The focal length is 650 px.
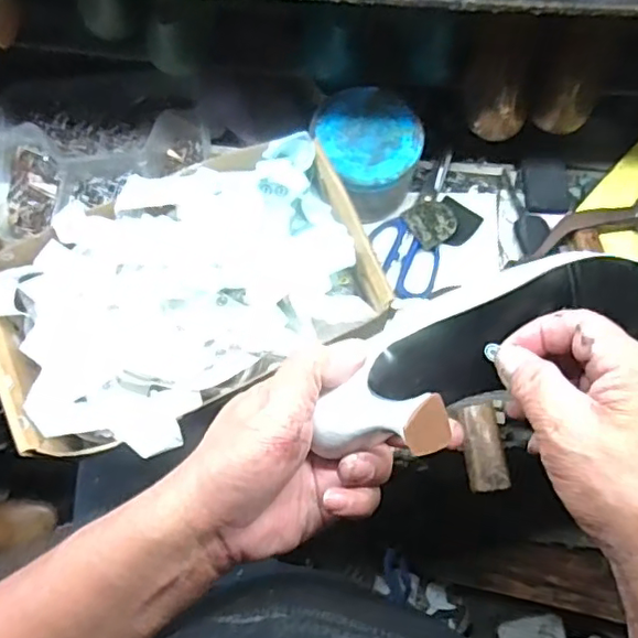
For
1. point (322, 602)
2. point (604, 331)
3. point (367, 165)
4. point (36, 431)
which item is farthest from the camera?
point (367, 165)

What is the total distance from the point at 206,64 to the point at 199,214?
27.3 centimetres

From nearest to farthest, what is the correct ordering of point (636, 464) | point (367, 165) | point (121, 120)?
point (636, 464) → point (367, 165) → point (121, 120)

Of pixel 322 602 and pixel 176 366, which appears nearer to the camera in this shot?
pixel 322 602

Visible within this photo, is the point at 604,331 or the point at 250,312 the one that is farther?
the point at 250,312

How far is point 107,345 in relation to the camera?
1.734ft

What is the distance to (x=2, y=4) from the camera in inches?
22.79

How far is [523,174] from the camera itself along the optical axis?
0.675 m

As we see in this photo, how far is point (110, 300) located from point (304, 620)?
29.4cm

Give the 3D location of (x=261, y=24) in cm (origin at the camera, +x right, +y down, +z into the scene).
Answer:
(-6.3, -32.6, 72.9)

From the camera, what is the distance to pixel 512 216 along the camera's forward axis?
0.669 meters

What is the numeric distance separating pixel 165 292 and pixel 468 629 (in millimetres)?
961

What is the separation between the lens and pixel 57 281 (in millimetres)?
544

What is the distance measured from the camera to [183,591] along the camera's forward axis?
1.055ft

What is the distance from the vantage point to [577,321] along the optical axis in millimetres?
318

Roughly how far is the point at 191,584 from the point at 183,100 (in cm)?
54.7

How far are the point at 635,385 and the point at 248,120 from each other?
55.5 cm

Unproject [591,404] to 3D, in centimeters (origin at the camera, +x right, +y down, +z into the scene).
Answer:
(12.4, 3.9, 29.3)

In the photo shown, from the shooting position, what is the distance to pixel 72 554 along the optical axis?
314 millimetres

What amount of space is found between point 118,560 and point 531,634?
89.9 cm

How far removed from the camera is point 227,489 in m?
0.306

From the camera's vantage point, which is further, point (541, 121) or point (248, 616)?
point (541, 121)

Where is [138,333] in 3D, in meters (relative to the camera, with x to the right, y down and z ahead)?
(-0.145, 0.012, 0.525)
